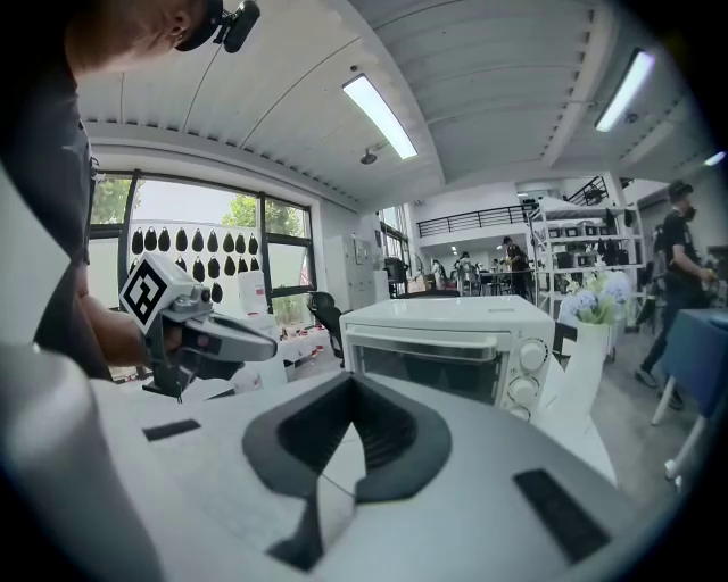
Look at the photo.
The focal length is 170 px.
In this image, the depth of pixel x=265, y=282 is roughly 2.28 meters.
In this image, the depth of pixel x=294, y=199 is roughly 2.62 meters.
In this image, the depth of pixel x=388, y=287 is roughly 3.53 meters.
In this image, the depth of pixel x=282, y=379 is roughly 1.76 meters.
